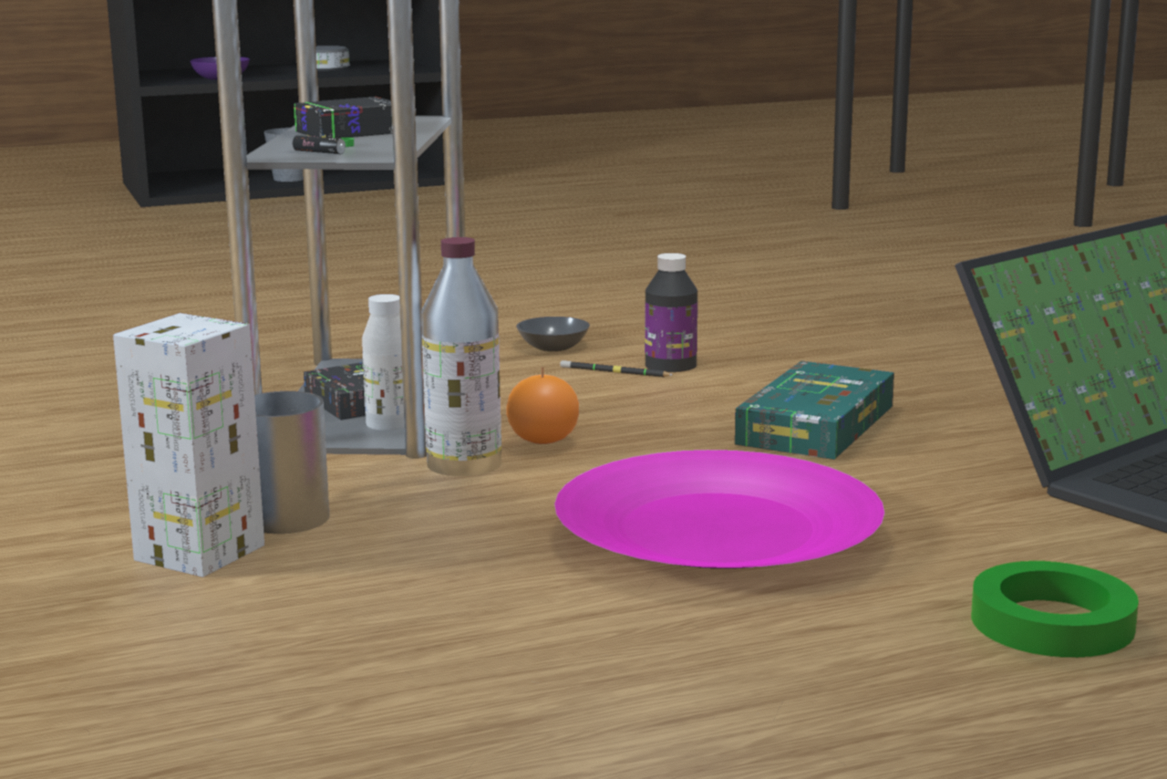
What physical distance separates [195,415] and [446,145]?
0.602 m

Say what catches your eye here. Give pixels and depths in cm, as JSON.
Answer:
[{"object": "plate", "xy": [719, 508], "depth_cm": 140.8}]

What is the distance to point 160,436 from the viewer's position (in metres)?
1.268

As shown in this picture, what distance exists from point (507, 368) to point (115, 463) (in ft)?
1.512

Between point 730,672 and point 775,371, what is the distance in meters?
0.725

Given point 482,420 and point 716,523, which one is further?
point 482,420

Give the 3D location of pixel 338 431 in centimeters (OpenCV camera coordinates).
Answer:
(-23.4, 4.1, 160.5)

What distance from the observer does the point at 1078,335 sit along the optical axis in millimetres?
1522

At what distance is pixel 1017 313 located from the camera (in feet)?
4.867

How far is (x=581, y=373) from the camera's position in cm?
181.0

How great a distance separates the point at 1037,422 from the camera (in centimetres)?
145.2

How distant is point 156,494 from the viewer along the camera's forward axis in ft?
4.223

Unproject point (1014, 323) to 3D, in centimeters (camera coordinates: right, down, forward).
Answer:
(38.0, -5.8, 147.7)

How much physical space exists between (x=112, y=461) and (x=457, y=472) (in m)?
0.325

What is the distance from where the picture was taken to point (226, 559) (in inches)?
51.46

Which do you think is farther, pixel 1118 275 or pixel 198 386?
pixel 1118 275

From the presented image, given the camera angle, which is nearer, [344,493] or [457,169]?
[344,493]

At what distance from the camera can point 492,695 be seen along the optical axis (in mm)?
1097
